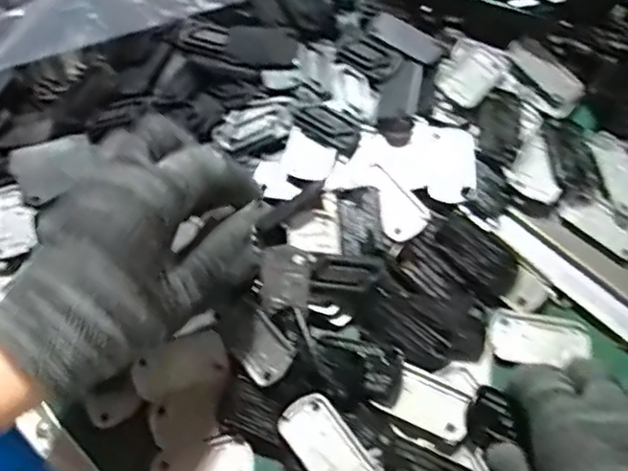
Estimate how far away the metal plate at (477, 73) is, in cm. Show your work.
Endpoints: (497, 49), (456, 105)
Actual size ≈ 4.6 cm
Size in the image = sqrt((497 - 456)^2 + (105 - 49)^2) = 69 px
Focal length ≈ 640 px
Distance = focal length * actual size / size in the image = 640 * 4.6 / 69 = 42.7 cm
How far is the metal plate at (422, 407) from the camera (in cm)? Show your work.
Endpoints: (373, 402), (456, 441)
Actual size ≈ 4.8 cm
Size in the image = sqrt((456 - 373)^2 + (441 - 402)^2) = 92 px
Distance = focal length * actual size / size in the image = 640 * 4.8 / 92 = 33.4 cm
